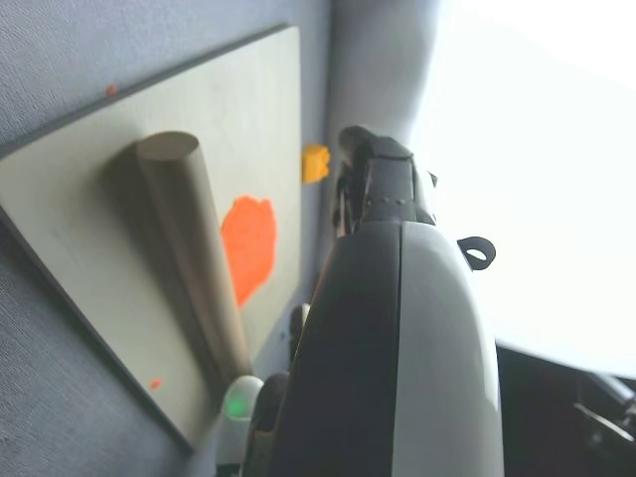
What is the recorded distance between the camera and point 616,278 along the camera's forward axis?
426 millimetres

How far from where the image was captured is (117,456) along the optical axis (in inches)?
7.44

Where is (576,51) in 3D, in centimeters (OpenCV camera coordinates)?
(21.5, -18.3, 28.5)

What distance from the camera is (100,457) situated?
175 mm

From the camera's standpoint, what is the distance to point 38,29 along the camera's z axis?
0.315 ft

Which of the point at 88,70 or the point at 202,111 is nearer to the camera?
the point at 88,70

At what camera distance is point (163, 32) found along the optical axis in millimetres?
140

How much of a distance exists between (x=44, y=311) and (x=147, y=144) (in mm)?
79

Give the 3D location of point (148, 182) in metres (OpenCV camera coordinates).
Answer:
(-0.083, -0.029, 0.135)

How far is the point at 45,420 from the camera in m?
0.136

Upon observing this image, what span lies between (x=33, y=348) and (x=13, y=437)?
0.129ft

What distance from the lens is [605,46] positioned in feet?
0.915

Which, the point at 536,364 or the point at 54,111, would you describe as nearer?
the point at 54,111

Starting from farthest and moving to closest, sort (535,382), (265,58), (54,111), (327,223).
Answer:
1. (535,382)
2. (327,223)
3. (265,58)
4. (54,111)

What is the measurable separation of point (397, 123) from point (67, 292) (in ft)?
1.072

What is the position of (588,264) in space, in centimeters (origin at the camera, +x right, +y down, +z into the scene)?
(32.8, 1.9, 42.2)

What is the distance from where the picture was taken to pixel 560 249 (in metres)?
0.417

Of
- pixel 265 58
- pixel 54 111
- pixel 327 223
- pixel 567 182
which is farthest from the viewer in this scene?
pixel 327 223

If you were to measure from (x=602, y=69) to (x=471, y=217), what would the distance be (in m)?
0.197

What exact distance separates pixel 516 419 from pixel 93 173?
0.637m

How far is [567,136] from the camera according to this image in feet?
1.091

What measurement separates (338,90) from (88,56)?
26.8cm

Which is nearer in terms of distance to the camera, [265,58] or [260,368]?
[265,58]
